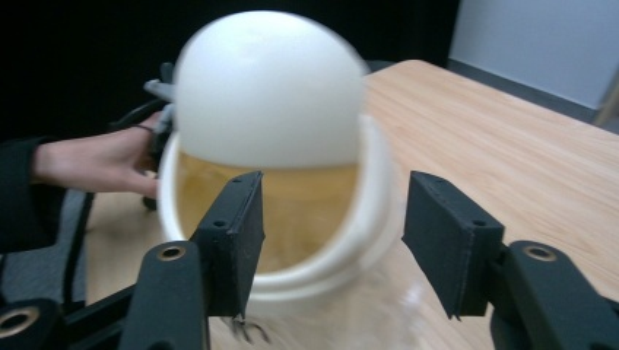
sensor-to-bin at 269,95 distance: 129 mm
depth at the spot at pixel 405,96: 511 mm
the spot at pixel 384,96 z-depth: 519 mm
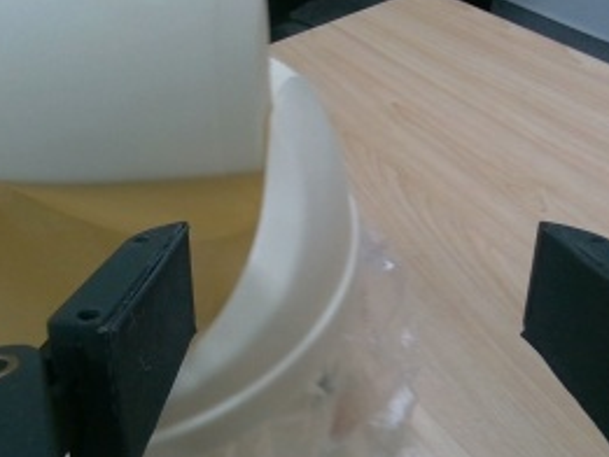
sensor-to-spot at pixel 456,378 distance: 250 mm
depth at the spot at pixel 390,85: 438 mm
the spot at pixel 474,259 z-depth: 299 mm
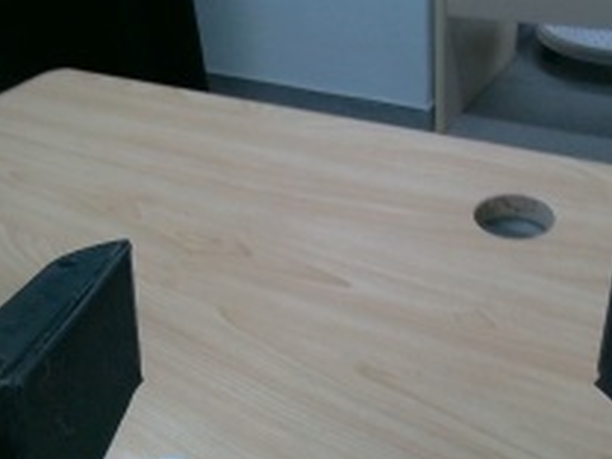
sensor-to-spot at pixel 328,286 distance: 372 mm
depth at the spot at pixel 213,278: 391 mm
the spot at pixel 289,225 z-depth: 428 mm
